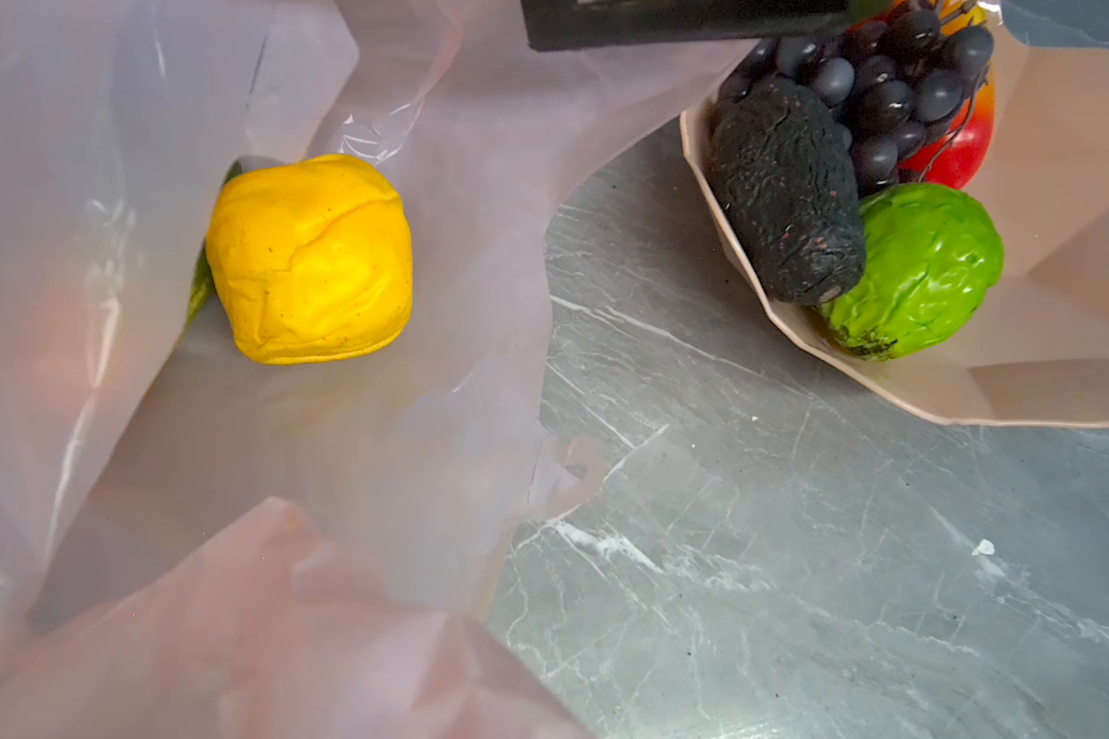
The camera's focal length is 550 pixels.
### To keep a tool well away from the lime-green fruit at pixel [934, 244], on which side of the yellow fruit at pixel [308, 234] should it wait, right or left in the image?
Left.

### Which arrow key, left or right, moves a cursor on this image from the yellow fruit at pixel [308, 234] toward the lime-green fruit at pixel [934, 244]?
Right.

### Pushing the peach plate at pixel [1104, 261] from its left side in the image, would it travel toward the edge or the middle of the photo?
The edge.

